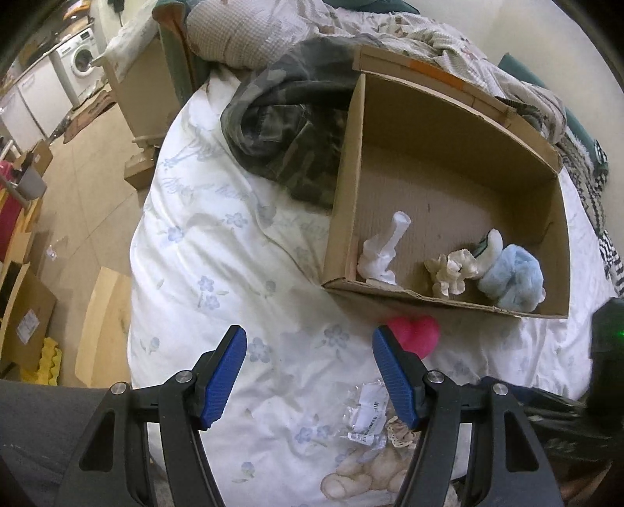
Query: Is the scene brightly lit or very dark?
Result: The scene is brightly lit, with the bedding and floor easy to see.
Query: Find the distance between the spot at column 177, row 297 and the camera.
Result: 19.6 centimetres.
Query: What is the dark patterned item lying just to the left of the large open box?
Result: It is a crumpled piece of camouflage fabric or clothing.
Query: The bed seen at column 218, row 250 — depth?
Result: 21.6 centimetres.
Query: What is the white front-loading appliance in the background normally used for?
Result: Washing clothes
